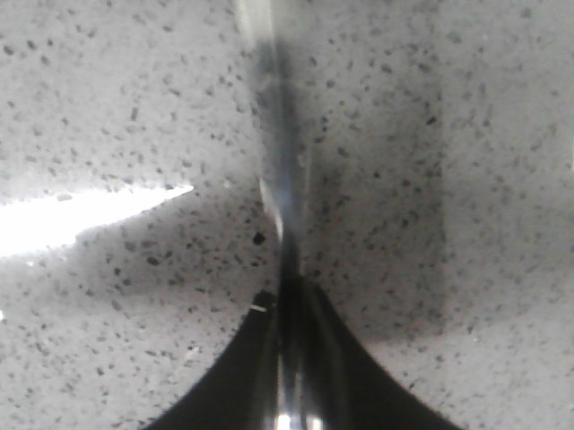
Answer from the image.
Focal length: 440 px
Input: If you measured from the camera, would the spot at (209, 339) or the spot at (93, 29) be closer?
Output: The spot at (93, 29)
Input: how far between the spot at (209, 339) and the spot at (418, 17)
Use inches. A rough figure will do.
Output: 4 in
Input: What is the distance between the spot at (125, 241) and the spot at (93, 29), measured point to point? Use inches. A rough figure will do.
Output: 2 in
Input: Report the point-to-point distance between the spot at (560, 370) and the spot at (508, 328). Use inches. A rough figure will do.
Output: 1 in
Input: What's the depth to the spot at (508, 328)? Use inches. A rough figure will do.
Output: 5 in
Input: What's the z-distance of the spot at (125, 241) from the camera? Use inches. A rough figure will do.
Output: 5 in
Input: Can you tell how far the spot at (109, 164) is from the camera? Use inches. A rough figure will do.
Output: 4 in
